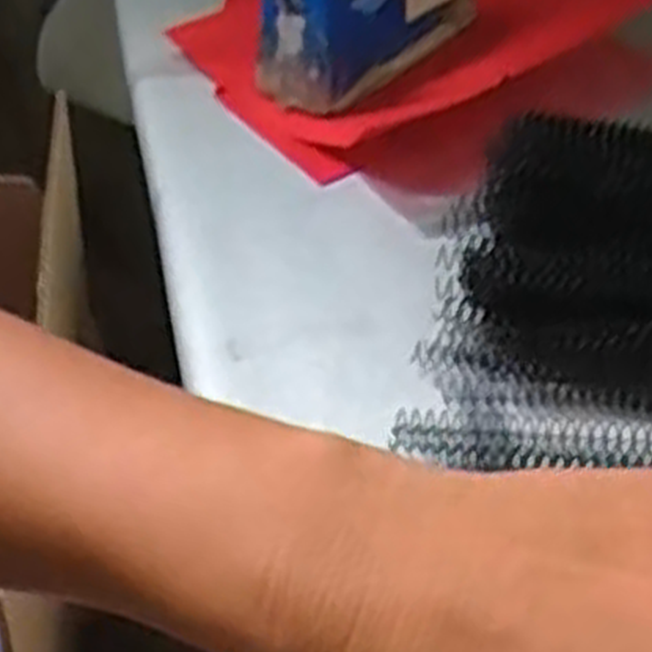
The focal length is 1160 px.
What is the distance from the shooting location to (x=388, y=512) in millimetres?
216

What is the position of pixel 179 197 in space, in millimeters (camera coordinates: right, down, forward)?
(-82, -72, 665)

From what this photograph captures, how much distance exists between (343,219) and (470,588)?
0.445 m

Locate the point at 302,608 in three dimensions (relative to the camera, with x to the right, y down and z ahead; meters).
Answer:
(-0.004, 0.050, 0.205)

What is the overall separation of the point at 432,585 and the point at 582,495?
3.7 cm

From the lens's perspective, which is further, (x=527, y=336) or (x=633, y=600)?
(x=527, y=336)

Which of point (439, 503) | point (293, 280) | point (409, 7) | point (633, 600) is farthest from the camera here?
point (409, 7)

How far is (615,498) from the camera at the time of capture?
0.720 feet

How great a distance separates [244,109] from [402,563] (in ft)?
1.778

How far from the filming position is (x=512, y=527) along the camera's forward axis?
0.213m

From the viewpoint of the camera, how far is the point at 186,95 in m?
0.731

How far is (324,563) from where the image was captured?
207mm

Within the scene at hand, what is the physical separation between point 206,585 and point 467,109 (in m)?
0.498

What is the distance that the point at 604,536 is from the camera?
8.26 inches

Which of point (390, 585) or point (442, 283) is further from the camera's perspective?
point (442, 283)

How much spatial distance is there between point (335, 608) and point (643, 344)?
1.160 ft

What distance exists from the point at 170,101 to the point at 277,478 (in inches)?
21.36

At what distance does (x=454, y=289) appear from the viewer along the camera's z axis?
0.556m

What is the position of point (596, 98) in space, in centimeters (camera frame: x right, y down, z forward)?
(17.1, -14.4, 73.4)

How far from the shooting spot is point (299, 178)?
65.3cm

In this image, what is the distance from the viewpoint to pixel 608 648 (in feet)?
0.630

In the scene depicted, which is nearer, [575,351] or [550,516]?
[550,516]

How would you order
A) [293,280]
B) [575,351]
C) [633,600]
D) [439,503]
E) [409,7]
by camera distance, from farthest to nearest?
[409,7]
[293,280]
[575,351]
[439,503]
[633,600]
